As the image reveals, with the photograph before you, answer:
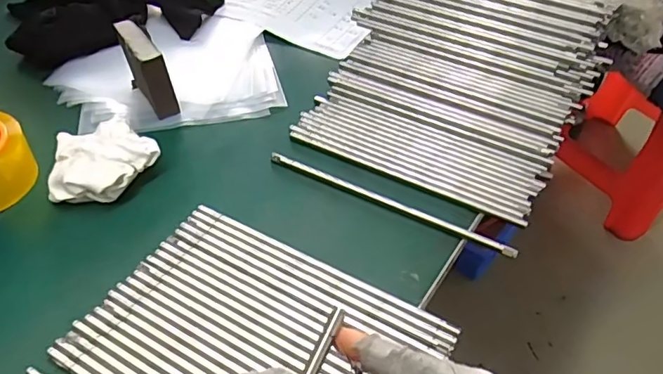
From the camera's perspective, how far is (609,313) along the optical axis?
1.355 m

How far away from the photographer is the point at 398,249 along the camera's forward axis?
45.1 centimetres

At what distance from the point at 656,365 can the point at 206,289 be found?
1.321 meters

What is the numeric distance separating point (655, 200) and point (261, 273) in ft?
3.803

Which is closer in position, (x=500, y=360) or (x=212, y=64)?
(x=212, y=64)

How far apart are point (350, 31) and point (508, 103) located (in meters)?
0.230

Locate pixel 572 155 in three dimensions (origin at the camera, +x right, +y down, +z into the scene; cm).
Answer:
(62.2, -8.2, 136.1)

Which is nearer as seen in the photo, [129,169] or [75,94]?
[129,169]

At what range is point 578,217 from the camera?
1.367m

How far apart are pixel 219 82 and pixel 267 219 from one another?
0.210 meters

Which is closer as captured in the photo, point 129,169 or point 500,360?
point 129,169

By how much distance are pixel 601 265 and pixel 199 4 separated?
1.178 metres

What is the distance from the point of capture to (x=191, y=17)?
0.669 metres

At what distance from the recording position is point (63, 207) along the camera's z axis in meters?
0.470

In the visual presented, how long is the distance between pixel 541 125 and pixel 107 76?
47.2 centimetres

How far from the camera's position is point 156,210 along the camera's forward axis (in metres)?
0.466

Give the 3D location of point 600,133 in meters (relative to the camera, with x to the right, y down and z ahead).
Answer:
(0.771, -0.154, 1.510)

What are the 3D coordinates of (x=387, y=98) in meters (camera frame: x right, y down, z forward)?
(0.061, -0.096, 0.576)

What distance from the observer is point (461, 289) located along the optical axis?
1187 mm

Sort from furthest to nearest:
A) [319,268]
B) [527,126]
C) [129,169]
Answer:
1. [527,126]
2. [129,169]
3. [319,268]

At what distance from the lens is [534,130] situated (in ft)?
1.751

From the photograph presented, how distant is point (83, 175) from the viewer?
45.7 centimetres

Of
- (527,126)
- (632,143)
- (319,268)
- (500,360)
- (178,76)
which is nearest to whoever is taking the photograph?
(319,268)
